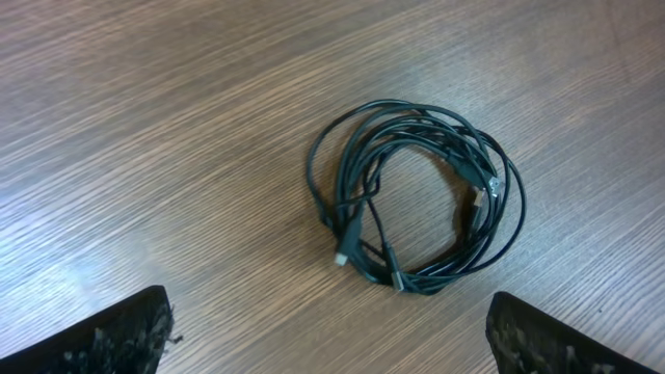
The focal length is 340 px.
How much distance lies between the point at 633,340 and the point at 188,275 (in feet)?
1.376

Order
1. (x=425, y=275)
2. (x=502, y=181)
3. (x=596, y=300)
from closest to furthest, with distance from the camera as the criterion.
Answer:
(x=425, y=275) → (x=502, y=181) → (x=596, y=300)

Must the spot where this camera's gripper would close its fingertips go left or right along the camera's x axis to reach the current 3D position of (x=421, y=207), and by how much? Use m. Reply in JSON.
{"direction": "right", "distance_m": 0.069}

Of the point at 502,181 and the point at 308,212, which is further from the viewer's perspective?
the point at 502,181

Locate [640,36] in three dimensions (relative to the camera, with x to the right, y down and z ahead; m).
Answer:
(0.307, -0.151, 0.334)

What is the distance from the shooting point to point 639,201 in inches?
13.15

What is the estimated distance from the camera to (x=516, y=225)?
0.288 m

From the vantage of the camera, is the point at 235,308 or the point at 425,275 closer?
the point at 235,308

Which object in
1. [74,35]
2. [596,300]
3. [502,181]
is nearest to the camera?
[74,35]

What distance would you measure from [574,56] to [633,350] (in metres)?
0.294

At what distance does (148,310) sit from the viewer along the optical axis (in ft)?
0.276

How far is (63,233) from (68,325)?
53 millimetres

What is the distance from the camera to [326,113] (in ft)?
0.777

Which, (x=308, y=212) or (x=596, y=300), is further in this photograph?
(x=596, y=300)

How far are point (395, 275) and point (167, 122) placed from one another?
0.176m

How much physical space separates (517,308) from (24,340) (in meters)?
0.247

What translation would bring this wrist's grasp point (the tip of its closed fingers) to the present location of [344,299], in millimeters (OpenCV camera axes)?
(9, 46, 146)

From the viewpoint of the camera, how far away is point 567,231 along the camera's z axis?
306 mm

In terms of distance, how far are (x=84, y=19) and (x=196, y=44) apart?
0.201ft

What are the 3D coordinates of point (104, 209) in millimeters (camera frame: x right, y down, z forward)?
(-135, 13, 197)

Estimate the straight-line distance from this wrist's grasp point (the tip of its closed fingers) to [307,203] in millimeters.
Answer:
141

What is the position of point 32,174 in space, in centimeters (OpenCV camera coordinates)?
(-16.8, -0.8, 18.6)

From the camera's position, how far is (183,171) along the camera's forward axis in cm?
21.0

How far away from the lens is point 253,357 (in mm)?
223

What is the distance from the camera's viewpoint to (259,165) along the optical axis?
22.3cm

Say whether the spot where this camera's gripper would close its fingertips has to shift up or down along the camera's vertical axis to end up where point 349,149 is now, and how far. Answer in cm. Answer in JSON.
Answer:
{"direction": "up", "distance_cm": 6.1}

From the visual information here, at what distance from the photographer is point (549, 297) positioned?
0.981 feet
